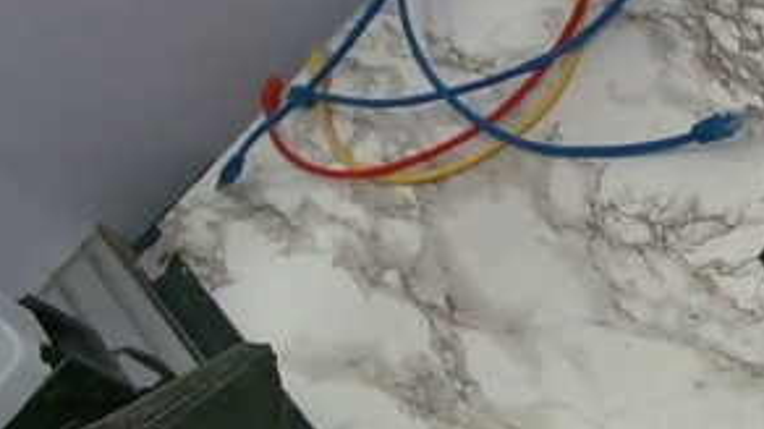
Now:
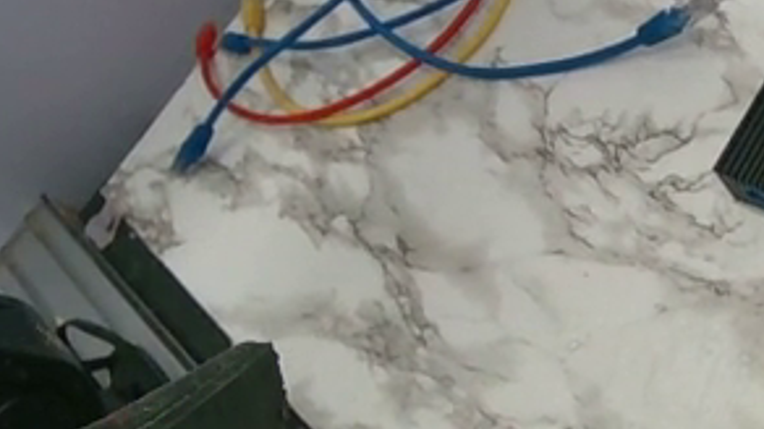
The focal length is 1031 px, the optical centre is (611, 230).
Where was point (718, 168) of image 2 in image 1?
[762, 256]
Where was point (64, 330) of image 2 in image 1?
[116, 357]
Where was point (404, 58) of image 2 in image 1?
[464, 125]
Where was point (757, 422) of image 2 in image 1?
out of view
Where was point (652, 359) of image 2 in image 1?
out of view
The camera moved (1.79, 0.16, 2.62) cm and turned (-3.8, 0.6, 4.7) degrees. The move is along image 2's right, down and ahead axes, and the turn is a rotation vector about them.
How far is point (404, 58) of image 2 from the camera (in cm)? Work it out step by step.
In image 1: (464, 125)
Lens distortion: small
With the camera's turn undone = (464, 125) rotated by (3.8, -0.6, -4.7) degrees = (441, 68)
Disparity in x = 441 − 404 = 37 px
Pixels from centre = 441 − 611 = -170 px
Depth = (focal length × move right − pixels from centre × move ahead) ÷ disparity = (1031 × 1.79 − (-170) × 2.62) ÷ 37 = (1845.49 − (-445.4)) ÷ 37 = 2290.89 ÷ 37 = 61.9 cm
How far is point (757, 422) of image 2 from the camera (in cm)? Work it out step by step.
In image 1: out of view, so can't triangulate
Estimated depth ≈ 40.8 cm
